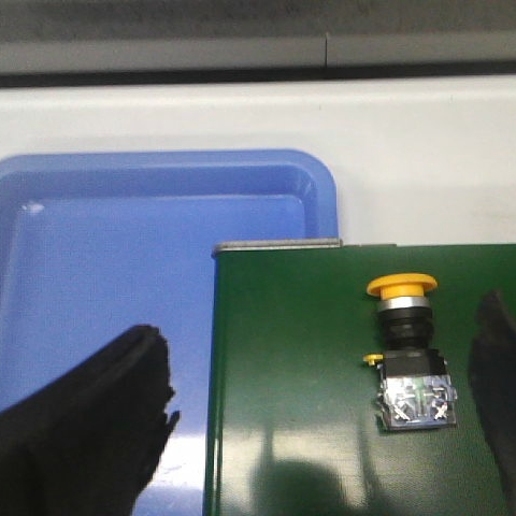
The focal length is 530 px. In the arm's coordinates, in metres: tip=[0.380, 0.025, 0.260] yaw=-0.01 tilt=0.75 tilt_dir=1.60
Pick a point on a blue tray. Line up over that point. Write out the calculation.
Blue tray: at (94, 242)
Going straight down, the gripper lands at: (317, 426)
Offset right in the picture: about -0.162 m
Offset up in the picture: about 0.122 m
Picture right, in the arm's axes = (cos(yaw), sin(yaw)) = (cos(-0.01), sin(-0.01)) = (1.000, -0.010)
Picture up, in the arm's axes = (-sin(yaw), cos(yaw)) = (0.010, 1.000)
Move = offset right * picture right + offset up * picture up = -0.162 * (1.000, -0.010) + 0.122 * (0.010, 1.000) = (-0.161, 0.124) m
New position = tip + move = (0.380, 0.025) + (-0.161, 0.124) = (0.219, 0.149) m
Length of the move = sqrt((-0.161)^2 + 0.124^2) = 0.203 m
Lined up before moving (within 0.02 m)? 0.203 >= 0.02, so no
